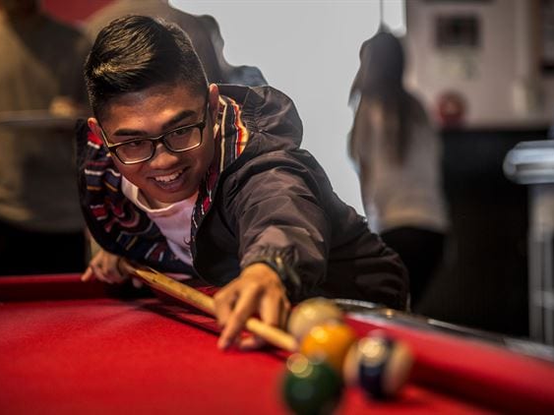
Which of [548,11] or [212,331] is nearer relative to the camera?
[212,331]

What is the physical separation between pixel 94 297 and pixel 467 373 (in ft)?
4.86

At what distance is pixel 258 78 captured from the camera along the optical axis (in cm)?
220

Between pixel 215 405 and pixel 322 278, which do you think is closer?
pixel 215 405

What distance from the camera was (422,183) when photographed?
406 centimetres

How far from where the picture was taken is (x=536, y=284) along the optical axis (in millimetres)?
5828

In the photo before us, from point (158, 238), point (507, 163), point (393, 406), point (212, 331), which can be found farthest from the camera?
point (507, 163)

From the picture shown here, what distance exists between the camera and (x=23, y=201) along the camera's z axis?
3.91m

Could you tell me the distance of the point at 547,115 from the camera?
21.3 ft

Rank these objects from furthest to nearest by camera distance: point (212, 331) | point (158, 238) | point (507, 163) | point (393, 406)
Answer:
1. point (507, 163)
2. point (158, 238)
3. point (212, 331)
4. point (393, 406)

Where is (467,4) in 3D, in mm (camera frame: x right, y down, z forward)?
(1366, -1455, 6494)

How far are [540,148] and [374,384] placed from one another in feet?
14.1

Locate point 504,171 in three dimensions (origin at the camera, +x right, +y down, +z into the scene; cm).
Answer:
(147, -23, 589)

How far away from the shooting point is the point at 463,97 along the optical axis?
650 cm

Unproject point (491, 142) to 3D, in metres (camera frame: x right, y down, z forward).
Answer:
(1.41, -0.43, 5.96)

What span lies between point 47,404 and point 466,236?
5121mm

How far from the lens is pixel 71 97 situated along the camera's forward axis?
3.95 meters

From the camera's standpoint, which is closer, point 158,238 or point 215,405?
point 215,405

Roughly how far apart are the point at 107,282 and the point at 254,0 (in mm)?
1438

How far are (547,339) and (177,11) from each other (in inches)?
171

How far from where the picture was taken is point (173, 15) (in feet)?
6.89

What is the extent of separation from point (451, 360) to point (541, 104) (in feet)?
19.1

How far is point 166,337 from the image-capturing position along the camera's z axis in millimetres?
1534
